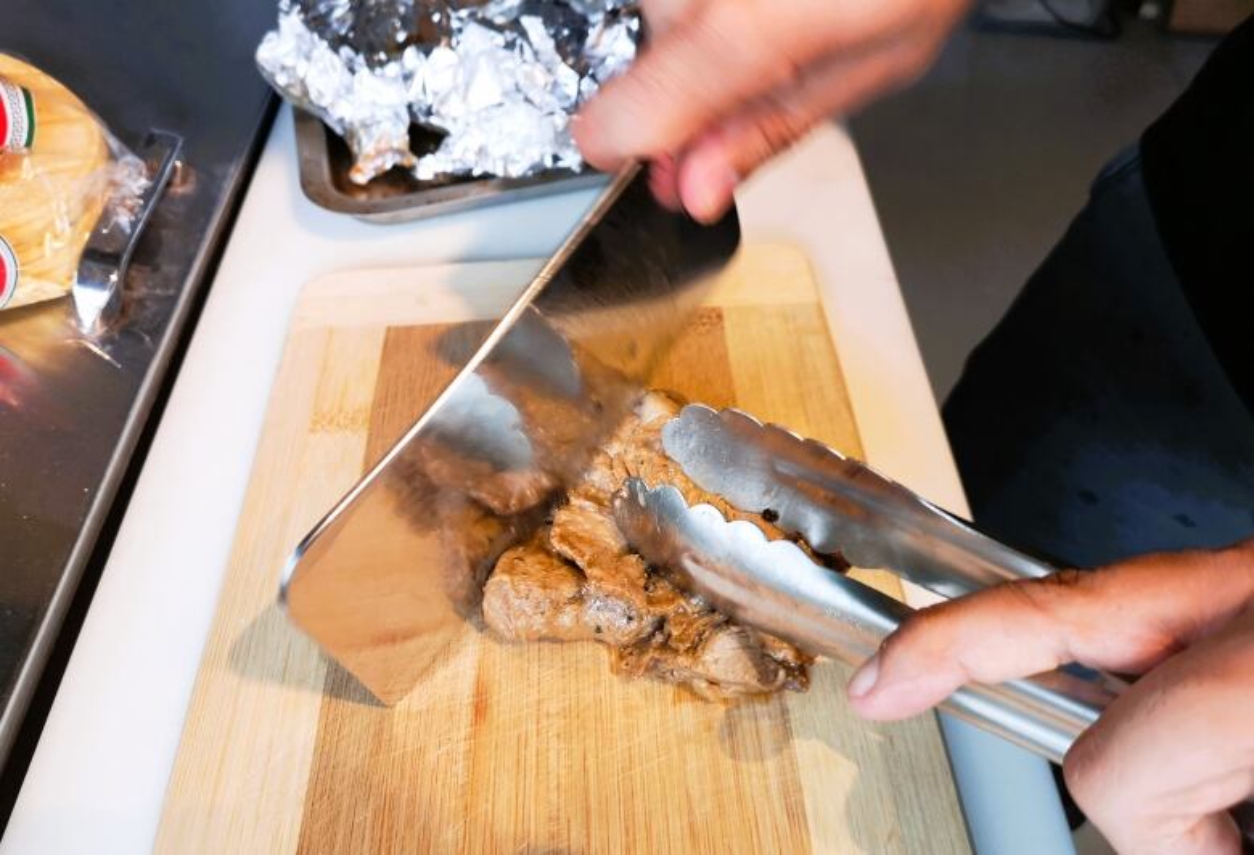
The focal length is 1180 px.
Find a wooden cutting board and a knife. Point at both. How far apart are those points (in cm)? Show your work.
Wooden cutting board: at (536, 696), depth ≈ 41.6 cm
Knife: at (502, 441), depth ≈ 39.0 cm
Difference in the image plane ≈ 9.1 cm
Depth difference = 41.6 − 39.0 = 2.6 cm
Total distance = √(difference in the image plane² + depth difference²) = √(9.1² + 2.6²) = 9.5 cm
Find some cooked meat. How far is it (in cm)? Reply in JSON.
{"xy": [629, 589], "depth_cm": 41.1}
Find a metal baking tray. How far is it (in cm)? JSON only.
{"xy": [404, 187], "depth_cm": 55.4}
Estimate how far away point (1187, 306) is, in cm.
49.5
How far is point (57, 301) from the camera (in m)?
0.533
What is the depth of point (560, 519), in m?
0.424
